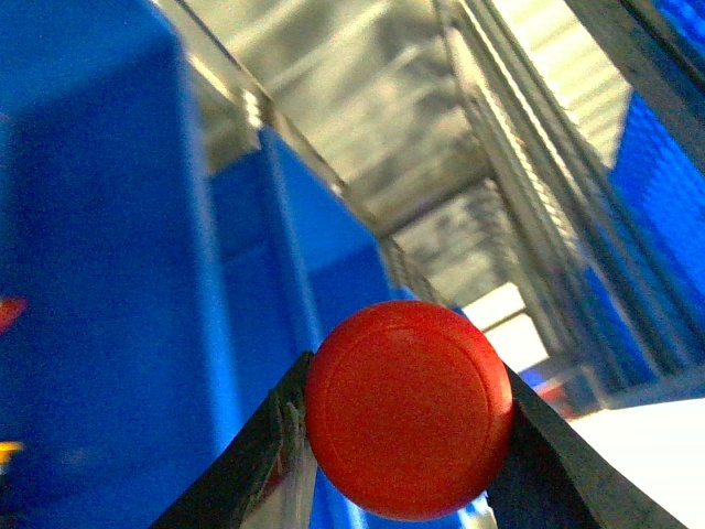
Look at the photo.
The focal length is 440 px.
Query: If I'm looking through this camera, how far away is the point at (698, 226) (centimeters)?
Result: The range from the camera to the point at (698, 226) is 49.3cm.
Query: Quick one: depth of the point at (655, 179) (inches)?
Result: Along the camera's viewing axis, the point at (655, 179) is 21.2in out.
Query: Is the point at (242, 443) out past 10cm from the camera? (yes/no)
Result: no
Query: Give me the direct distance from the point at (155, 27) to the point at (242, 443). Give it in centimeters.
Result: The 3D distance between the point at (155, 27) and the point at (242, 443) comes to 39.7cm.
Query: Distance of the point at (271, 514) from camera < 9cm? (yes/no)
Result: yes
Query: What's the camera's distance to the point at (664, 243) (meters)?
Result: Looking through the camera, the point at (664, 243) is about 0.566m away.
